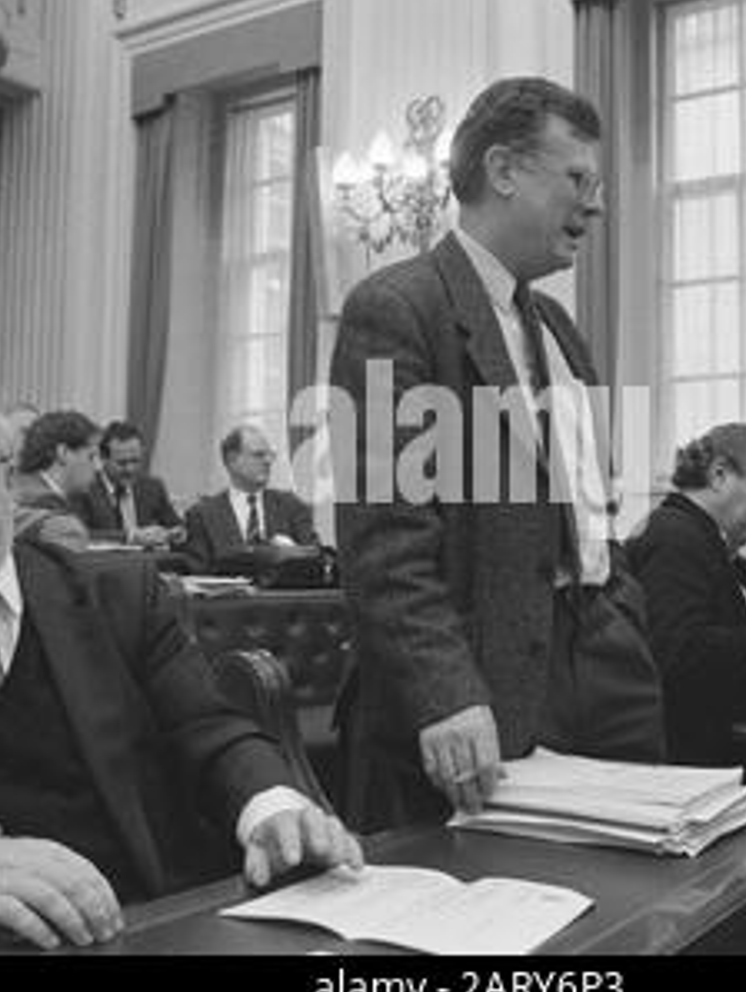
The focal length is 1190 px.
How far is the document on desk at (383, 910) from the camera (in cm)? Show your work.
Edges: (220, 915), (591, 901)
Real span ≈ 29.8 cm
Span in the image = √((591 − 220)² + (915 − 901)²) = 371 px
Depth = focal length × real span ÷ span in the image = 1190 × 29.8 ÷ 371 = 95.6 cm
